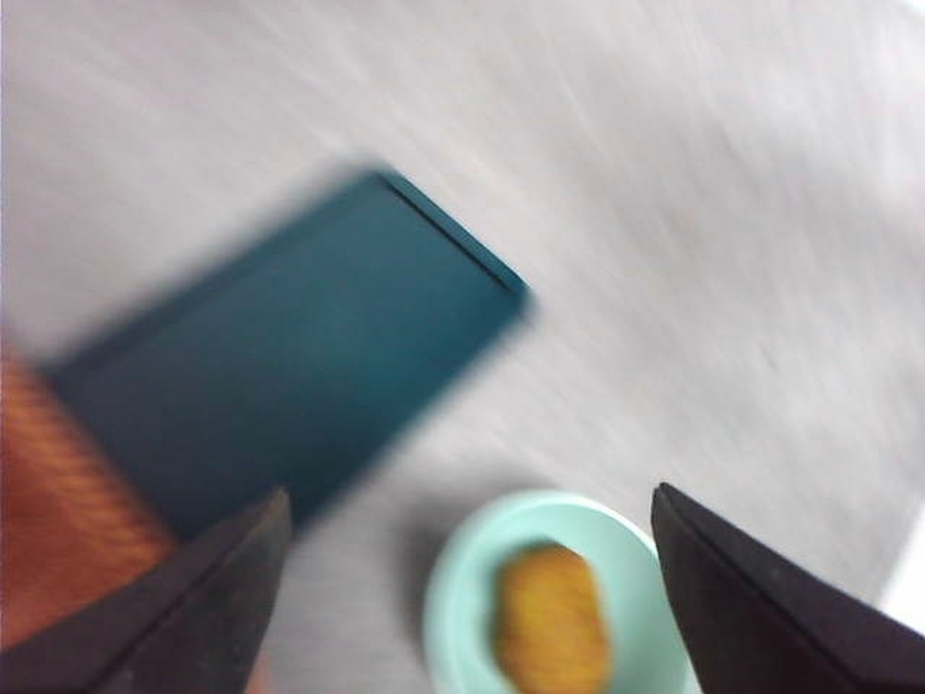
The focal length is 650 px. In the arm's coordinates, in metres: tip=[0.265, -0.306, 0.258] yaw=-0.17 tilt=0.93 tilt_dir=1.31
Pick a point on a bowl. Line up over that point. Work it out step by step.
Bowl: pixel (646, 649)
Spot straight below the gripper: (417, 668)
Error right in the picture ≈ 0.107 m
Error up in the picture ≈ 0.006 m
Picture right, in the arm's axes = (cos(yaw), sin(yaw)) = (cos(-0.17), sin(-0.17)) = (0.986, -0.169)
Picture up, in the arm's axes = (-sin(yaw), cos(yaw)) = (0.169, 0.986)
Move = error right · picture right + error up · picture up = 0.107 · (0.986, -0.169) + 0.006 · (0.169, 0.986) = (0.107, -0.012) m
New position = tip + move = (0.265, -0.306) + (0.107, -0.012) = (0.372, -0.318) m
Length of the move = √(0.107² + (-0.012)²) = 0.108 m
Lined up already (within 0.02 m)? 0.108 ≥ 0.02, so no
